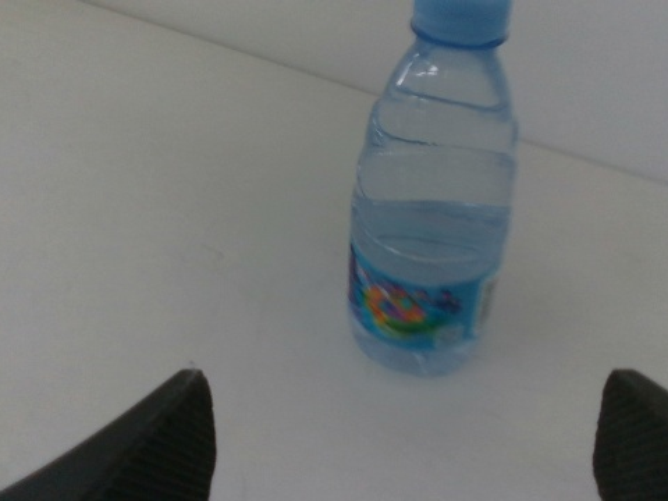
Of the spot at pixel x=209, y=137 and the spot at pixel x=651, y=377, the one nearer the lens is the spot at pixel x=651, y=377.
The camera sees the spot at pixel x=283, y=163 at a depth of 430 mm.
The actual distance between the spot at pixel x=209, y=137 and the spot at pixel x=210, y=117 is close to 27 mm.
The spot at pixel x=100, y=388 sits 284 mm from the camera.
The distance between the lens and the spot at pixel x=123, y=221 is 375 mm.
The spot at pixel x=210, y=117 lies at roughly 471 mm from the camera.
The spot at pixel x=542, y=434 sits 266 mm from the camera.
